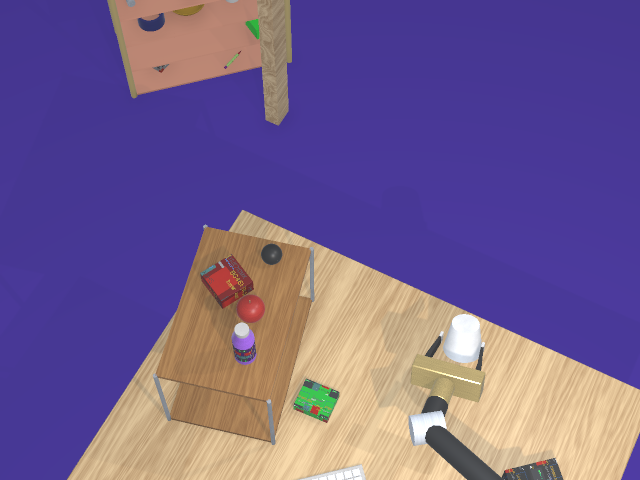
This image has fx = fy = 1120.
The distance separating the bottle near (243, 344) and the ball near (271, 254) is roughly 25 cm.
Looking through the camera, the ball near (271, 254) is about 246 cm away.
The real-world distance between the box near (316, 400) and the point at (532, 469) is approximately 51 cm.
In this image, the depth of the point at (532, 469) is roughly 245 cm.
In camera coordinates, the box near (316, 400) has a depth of 259 cm.
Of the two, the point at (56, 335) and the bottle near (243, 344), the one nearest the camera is the bottle near (243, 344).
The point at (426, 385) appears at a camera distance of 238 cm.
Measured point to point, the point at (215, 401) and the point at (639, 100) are 221 cm apart.
